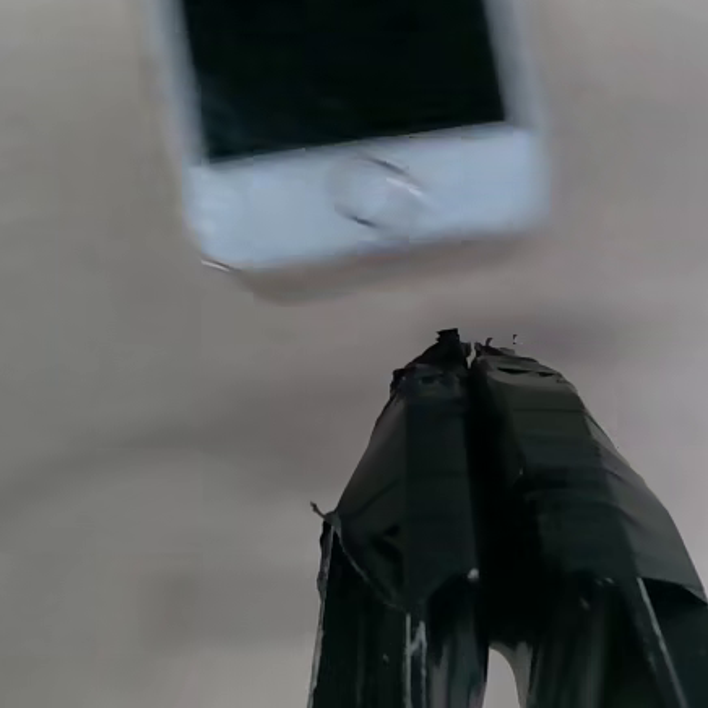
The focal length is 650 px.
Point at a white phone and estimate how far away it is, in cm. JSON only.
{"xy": [353, 90], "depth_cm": 10.7}
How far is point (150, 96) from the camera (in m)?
0.102
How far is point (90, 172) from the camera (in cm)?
10.2
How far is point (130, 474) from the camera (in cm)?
10.6
